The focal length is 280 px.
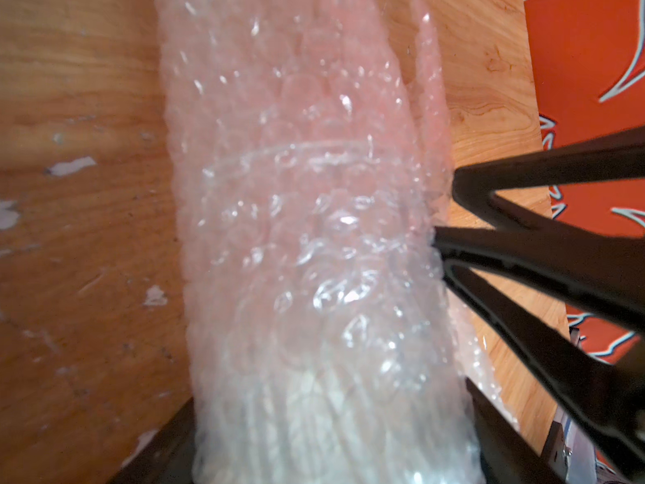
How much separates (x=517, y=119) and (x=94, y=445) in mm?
440

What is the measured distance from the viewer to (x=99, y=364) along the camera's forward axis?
88mm

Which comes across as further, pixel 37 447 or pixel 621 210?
pixel 621 210

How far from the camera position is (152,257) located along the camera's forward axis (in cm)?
9.6

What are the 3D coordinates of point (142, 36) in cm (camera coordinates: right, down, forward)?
(-5.9, -6.4, 9.5)

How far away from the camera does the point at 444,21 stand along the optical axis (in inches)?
8.80

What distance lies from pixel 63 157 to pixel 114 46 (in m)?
0.04

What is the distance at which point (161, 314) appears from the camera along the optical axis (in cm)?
9.7

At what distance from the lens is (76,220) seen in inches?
3.38

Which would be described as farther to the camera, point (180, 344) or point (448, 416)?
point (180, 344)

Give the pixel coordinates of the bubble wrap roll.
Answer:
(308, 210)

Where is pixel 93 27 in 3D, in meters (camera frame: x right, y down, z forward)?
(-0.070, -0.061, 0.089)

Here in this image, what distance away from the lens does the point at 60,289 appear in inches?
3.29

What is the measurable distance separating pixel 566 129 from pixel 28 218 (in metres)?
0.62

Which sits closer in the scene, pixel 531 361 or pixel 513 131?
pixel 531 361

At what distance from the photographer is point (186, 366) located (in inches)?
3.98

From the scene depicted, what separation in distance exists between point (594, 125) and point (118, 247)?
607mm

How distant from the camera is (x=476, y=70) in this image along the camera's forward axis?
0.848 feet
